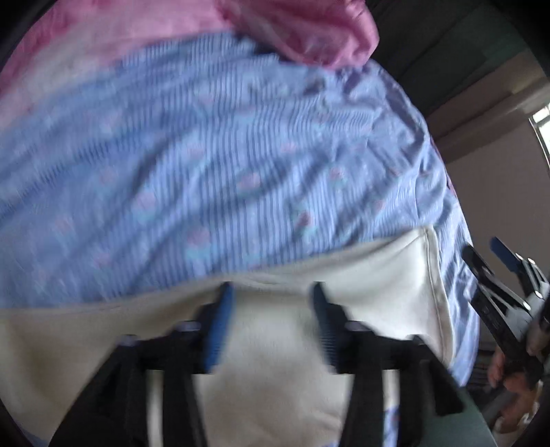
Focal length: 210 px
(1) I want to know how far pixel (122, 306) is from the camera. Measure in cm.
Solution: 13.6cm
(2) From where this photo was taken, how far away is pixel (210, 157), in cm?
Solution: 18.5cm
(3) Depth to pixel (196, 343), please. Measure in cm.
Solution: 7.0cm
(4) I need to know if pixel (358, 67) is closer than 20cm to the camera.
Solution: no
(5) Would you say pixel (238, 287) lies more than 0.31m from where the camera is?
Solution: no
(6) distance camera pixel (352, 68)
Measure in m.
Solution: 0.281m
